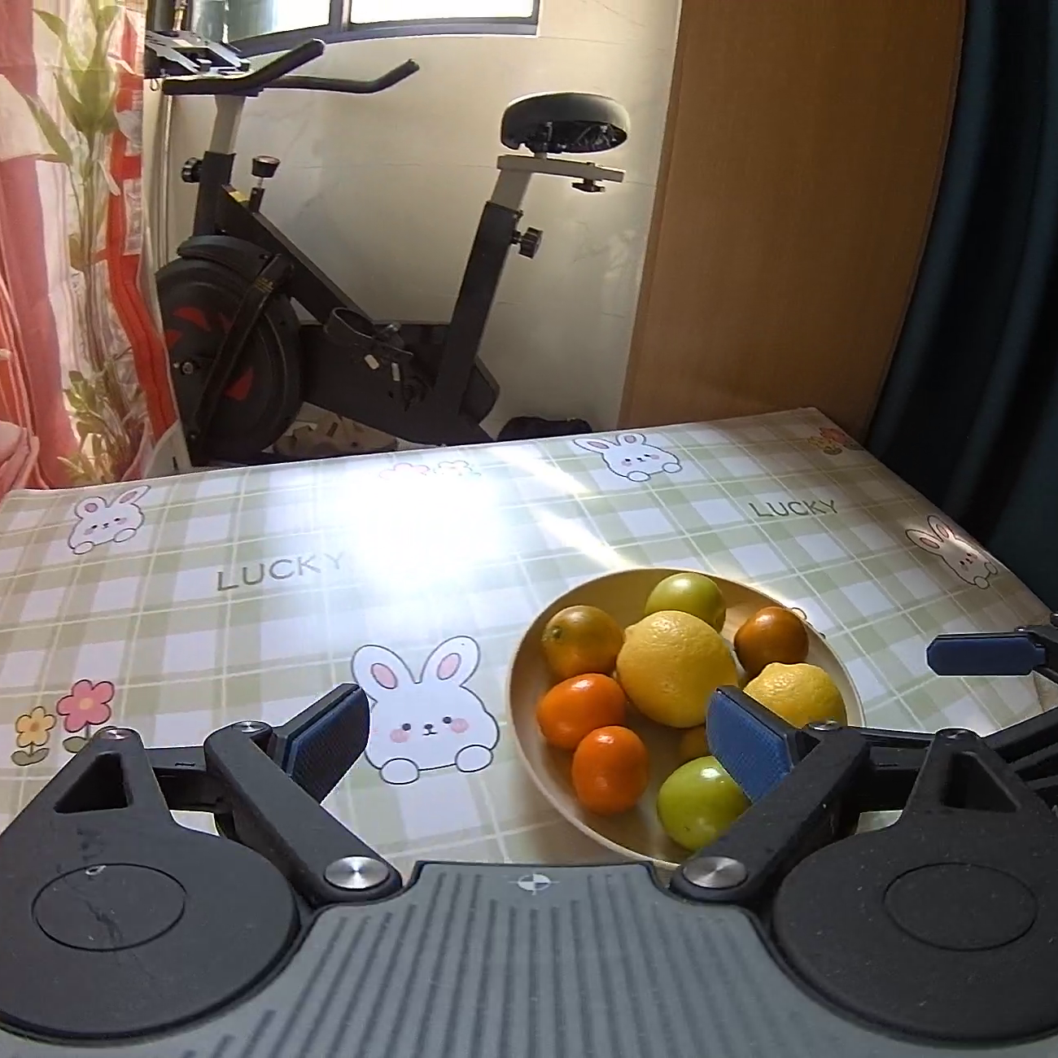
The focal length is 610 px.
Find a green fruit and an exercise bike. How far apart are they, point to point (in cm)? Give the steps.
Green fruit: pixel (690, 592), depth ≈ 32.6 cm
Exercise bike: pixel (247, 365), depth ≈ 108.1 cm
Difference in the image plane ≈ 76.6 cm
Depth difference = 108.1 − 32.6 = 75.5 cm
Total distance = √(difference in the image plane² + depth difference²) = √(76.6² + 75.5²) = 107.6 cm
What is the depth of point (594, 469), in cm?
50.3
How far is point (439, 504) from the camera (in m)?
0.447
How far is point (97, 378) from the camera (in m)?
0.755
